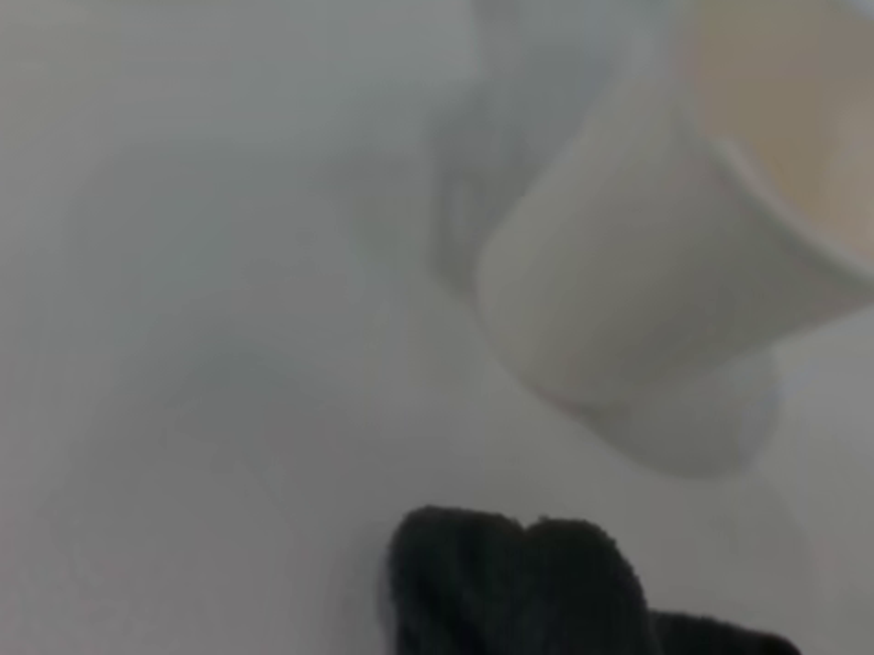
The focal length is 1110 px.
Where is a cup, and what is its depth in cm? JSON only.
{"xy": [739, 200], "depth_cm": 18.2}
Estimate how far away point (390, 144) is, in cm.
26.8
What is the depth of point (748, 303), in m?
0.20
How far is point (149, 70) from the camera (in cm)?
24.5
